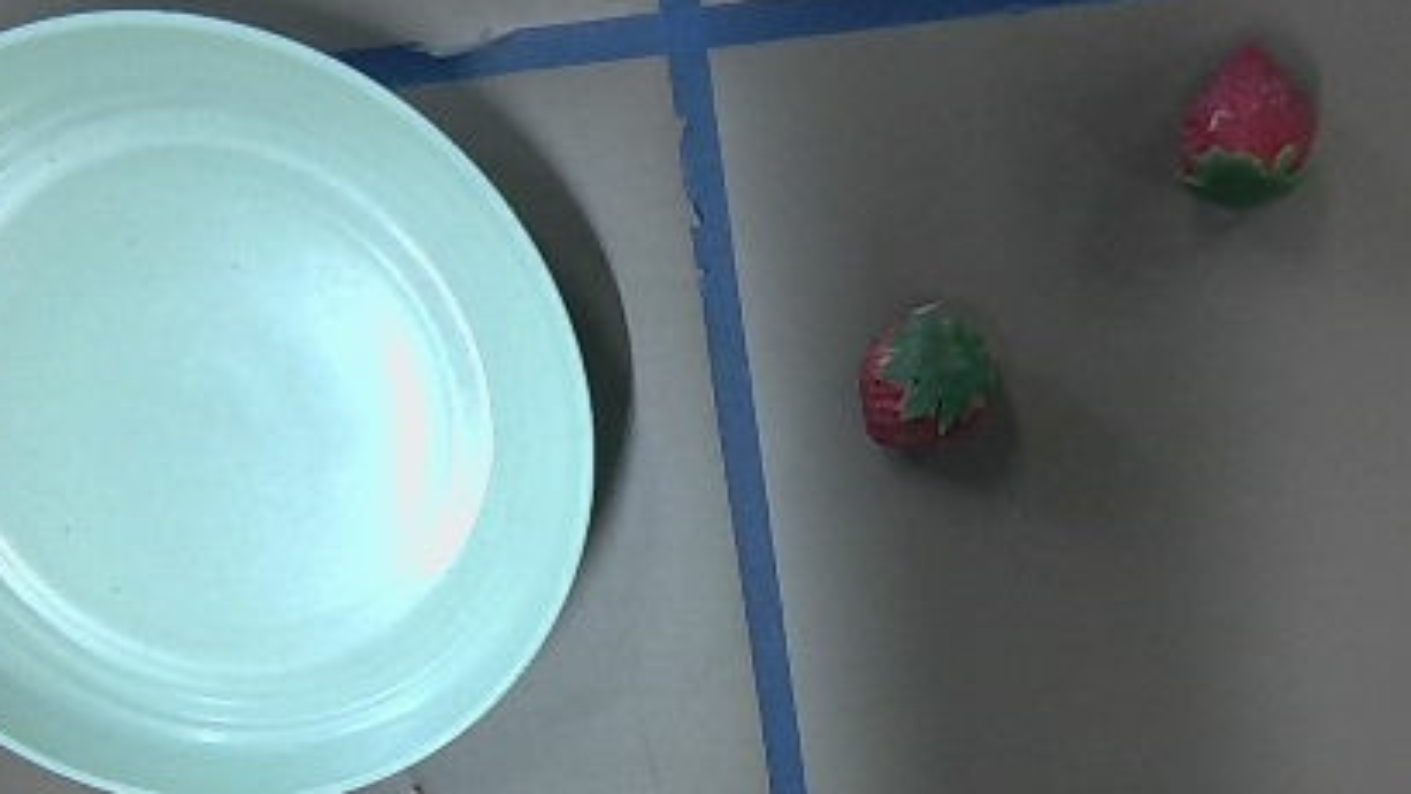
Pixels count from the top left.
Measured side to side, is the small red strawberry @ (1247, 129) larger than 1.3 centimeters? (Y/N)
Y
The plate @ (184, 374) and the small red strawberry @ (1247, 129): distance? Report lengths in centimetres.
26.4 centimeters
